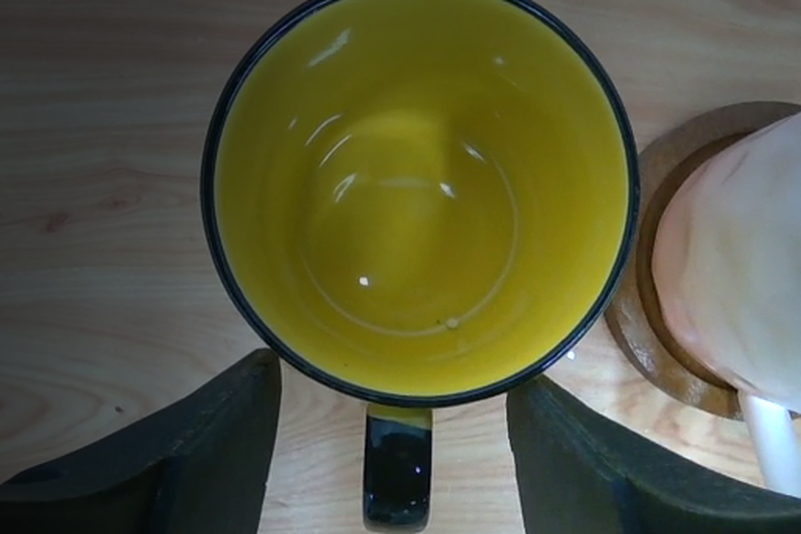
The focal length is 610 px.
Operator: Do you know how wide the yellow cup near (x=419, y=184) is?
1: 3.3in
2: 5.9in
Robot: 1: 3.3in
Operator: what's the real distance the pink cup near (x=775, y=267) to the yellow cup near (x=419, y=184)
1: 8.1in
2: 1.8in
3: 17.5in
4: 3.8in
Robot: 4: 3.8in
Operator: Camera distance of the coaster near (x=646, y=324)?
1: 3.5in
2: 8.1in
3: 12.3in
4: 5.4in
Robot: 2: 8.1in
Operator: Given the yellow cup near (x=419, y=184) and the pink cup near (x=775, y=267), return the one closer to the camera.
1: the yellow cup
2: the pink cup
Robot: 2: the pink cup
